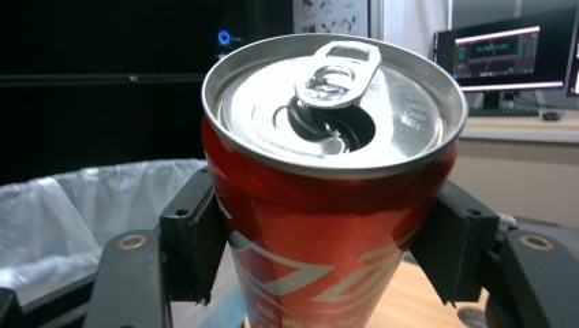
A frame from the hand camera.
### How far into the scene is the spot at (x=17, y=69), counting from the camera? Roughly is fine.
It's about 3 feet away.

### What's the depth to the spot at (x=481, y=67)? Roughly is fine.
About 5 feet from the camera.

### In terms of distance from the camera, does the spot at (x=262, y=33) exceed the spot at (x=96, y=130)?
Yes

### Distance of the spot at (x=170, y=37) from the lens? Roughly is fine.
The camera is 5 feet from the spot at (x=170, y=37).

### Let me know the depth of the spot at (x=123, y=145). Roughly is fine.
Roughly 4 feet from the viewpoint.

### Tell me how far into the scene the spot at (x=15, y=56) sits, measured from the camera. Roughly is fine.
Close to 3 feet.

